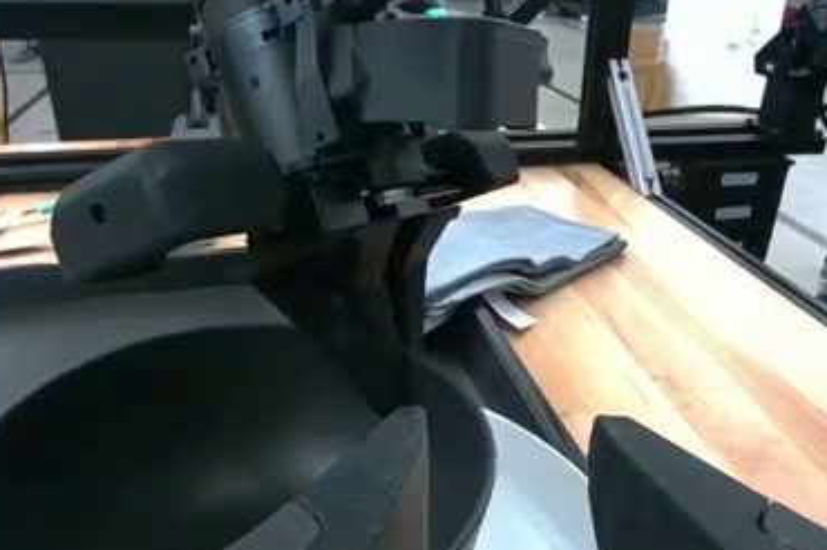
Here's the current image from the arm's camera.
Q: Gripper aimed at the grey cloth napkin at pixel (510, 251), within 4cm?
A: Nope
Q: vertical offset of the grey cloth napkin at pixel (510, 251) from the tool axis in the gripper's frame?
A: Down: 7.4cm
